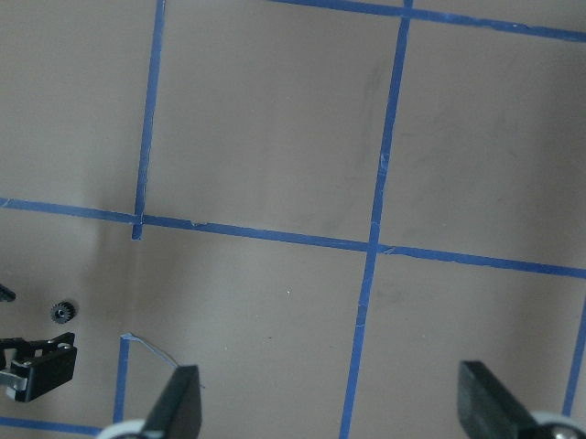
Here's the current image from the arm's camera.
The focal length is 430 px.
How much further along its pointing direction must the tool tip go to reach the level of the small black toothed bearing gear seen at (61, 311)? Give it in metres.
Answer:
approximately 0.280 metres
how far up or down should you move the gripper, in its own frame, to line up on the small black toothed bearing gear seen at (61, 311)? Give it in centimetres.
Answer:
down 7.0 centimetres
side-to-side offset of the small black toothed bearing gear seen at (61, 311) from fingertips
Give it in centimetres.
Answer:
left 25.8 centimetres
